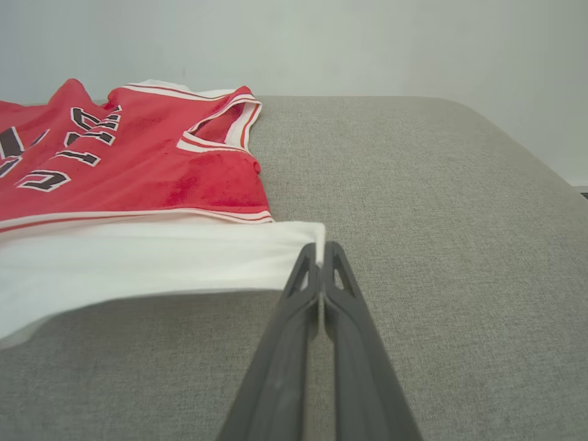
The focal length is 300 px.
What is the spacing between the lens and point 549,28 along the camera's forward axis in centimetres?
54.0

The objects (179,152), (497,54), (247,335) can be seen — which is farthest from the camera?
(497,54)

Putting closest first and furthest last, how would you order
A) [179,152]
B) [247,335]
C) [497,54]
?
[247,335], [179,152], [497,54]

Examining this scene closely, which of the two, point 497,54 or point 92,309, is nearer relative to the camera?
point 92,309

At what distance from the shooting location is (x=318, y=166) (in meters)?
0.270

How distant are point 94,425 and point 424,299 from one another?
0.178 metres

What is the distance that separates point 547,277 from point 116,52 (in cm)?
72.5

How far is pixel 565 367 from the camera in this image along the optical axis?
0.435ft

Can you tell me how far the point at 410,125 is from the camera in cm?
34.9

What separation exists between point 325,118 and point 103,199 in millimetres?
243

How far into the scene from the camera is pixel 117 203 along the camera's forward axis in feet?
0.697

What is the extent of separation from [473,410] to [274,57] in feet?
2.042

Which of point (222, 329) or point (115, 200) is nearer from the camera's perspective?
point (222, 329)

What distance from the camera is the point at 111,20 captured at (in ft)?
1.855

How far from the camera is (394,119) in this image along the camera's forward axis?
364mm

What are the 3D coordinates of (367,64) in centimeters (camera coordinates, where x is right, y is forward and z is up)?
(14.4, 59.1, 30.5)

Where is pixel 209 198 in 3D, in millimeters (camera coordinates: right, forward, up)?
(-58, 219, 15)

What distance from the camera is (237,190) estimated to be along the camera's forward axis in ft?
0.737

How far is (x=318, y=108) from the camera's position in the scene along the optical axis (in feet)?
1.276

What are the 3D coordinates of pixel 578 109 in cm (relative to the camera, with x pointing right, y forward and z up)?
(66.9, 62.8, 26.6)

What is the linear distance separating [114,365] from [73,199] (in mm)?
122

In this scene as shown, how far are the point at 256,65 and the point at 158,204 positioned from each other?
478 millimetres

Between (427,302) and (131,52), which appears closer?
(427,302)
